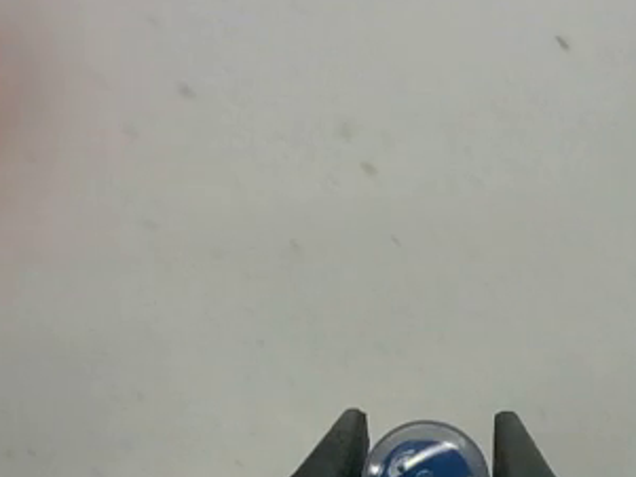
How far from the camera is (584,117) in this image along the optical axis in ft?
1.815

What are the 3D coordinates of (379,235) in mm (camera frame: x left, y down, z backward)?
(-35, -1, -476)

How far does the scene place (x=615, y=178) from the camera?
0.539m

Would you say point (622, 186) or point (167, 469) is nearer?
point (167, 469)

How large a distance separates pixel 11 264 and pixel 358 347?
171mm

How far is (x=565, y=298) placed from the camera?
1.607 ft

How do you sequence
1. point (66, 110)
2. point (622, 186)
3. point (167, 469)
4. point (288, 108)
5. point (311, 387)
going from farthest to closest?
point (622, 186), point (288, 108), point (66, 110), point (311, 387), point (167, 469)

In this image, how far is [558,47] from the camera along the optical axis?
57.2cm

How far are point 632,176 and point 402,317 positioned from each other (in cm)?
20.6

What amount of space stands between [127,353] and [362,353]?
118 mm

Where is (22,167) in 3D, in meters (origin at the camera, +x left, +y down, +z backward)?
(0.142, -0.033, -0.442)

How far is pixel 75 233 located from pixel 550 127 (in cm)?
30.0

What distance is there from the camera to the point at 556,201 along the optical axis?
1.698ft

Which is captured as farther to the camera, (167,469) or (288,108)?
(288,108)

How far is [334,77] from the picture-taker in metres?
0.513

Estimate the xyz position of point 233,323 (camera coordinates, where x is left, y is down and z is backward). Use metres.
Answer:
(0.042, 0.044, -0.434)

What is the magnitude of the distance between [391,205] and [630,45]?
24.6cm

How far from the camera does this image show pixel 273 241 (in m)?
0.459

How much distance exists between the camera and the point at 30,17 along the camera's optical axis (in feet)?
1.570

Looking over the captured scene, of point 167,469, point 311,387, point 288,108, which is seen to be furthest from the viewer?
point 288,108

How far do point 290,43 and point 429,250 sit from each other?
0.487 ft

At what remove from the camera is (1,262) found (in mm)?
420

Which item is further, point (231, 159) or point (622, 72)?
point (622, 72)
